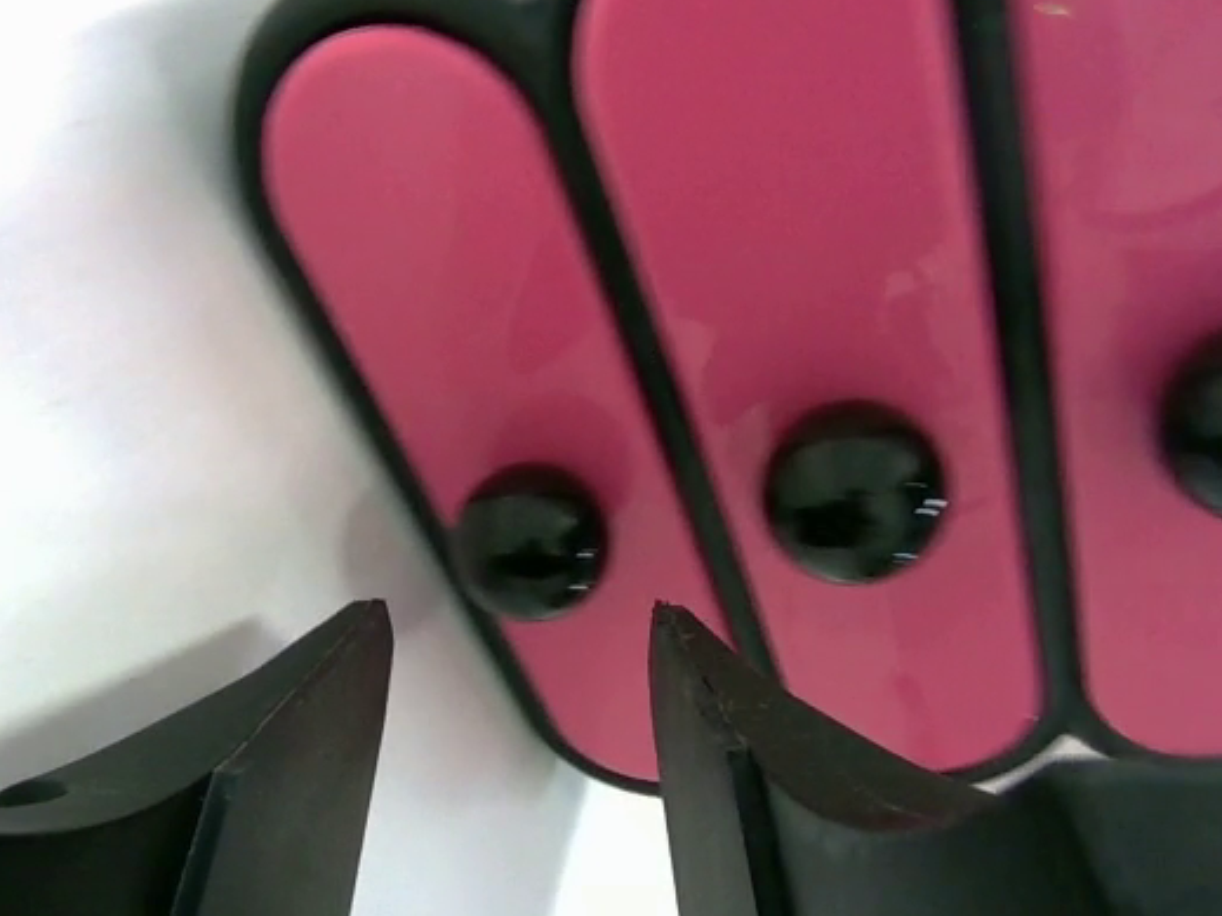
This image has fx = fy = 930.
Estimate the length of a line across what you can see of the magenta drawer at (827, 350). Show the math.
Physical span ≈ 4.8 cm
Opposite edges: (677, 371), (992, 327)
Apparent span = sqrt((992 - 677)^2 + (371 - 327)^2) = 318 px
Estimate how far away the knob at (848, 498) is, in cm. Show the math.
Physical span ≈ 2.8 cm
Opposite edges: (790, 557), (917, 430)
Apparent span = sqrt((917 - 790)^2 + (557 - 430)^2) = 180 px
Depth = focal length * physical span / apparent span = 930 * 2.8 / 180 = 14.5 cm
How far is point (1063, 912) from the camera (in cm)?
3.6
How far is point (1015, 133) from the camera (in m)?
0.118
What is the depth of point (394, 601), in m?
0.187
